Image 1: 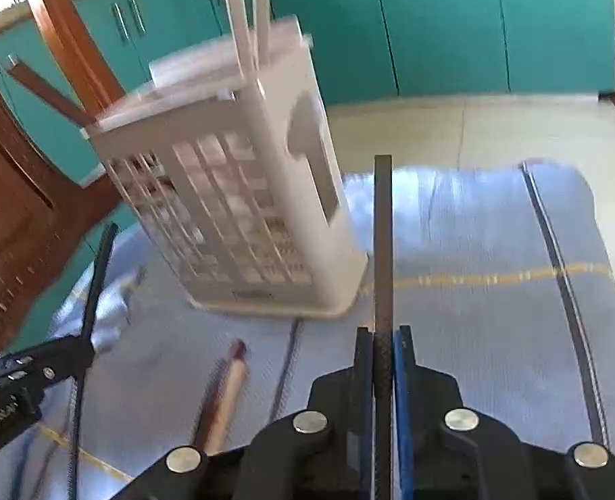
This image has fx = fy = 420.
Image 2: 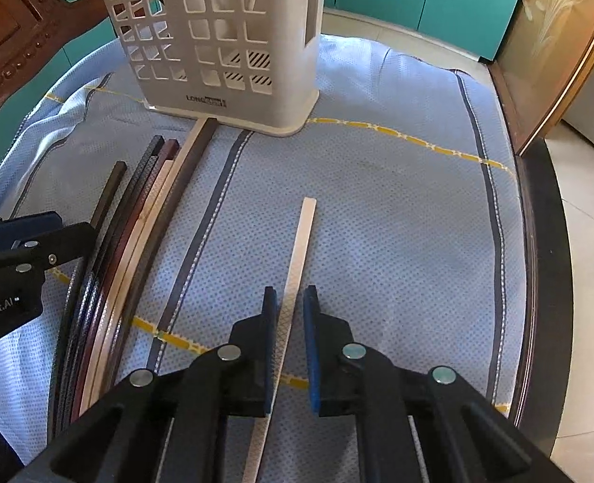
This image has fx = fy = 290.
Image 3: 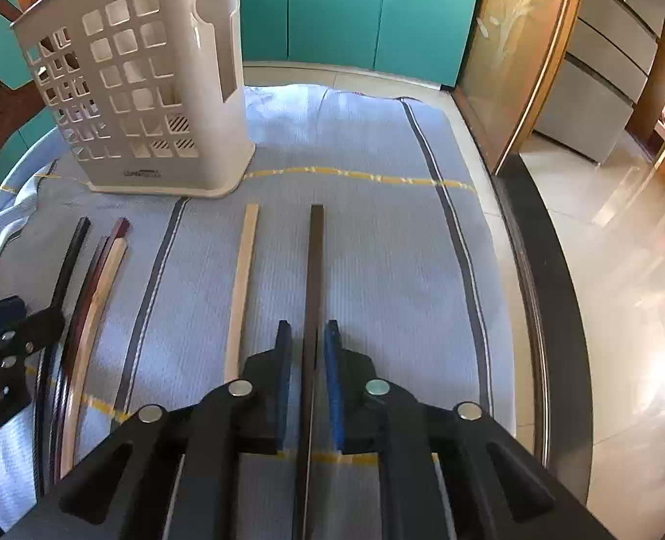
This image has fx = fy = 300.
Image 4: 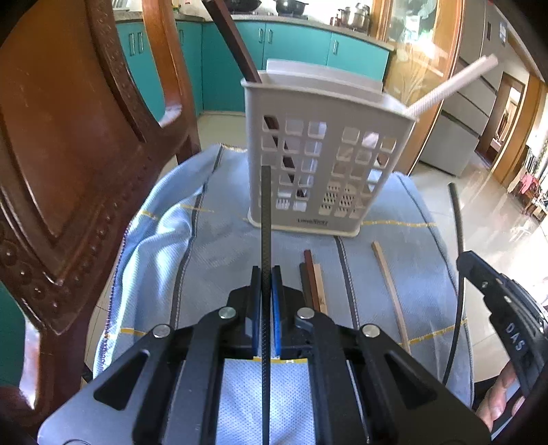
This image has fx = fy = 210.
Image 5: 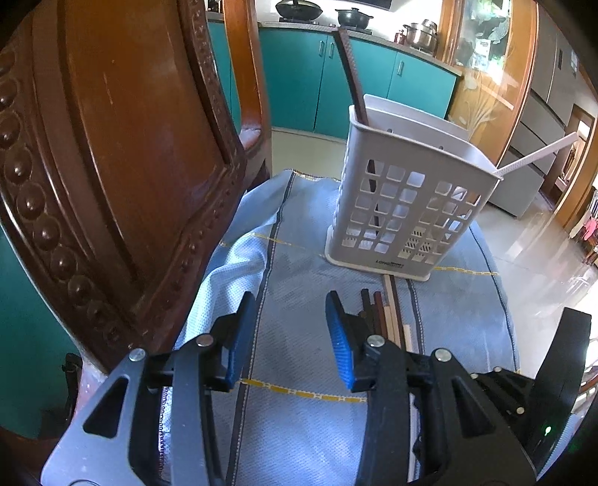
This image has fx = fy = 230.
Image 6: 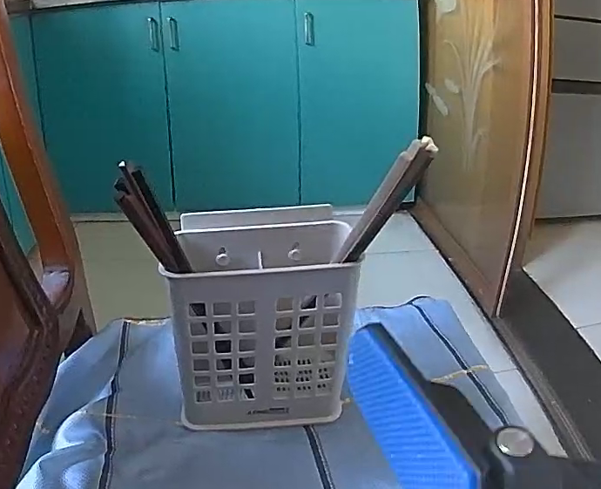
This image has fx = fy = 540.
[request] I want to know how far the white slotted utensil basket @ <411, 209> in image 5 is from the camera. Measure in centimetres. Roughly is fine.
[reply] Approximately 18 cm.
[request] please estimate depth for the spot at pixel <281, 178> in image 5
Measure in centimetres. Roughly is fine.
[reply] About 33 cm from the camera.
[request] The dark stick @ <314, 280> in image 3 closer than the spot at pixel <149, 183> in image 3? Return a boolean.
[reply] True
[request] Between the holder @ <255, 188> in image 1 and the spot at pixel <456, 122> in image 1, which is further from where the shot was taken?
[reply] The spot at pixel <456, 122> in image 1, I'd say.
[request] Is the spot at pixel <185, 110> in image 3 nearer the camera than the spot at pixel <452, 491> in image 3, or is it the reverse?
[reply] Going with the spot at pixel <452, 491> in image 3.
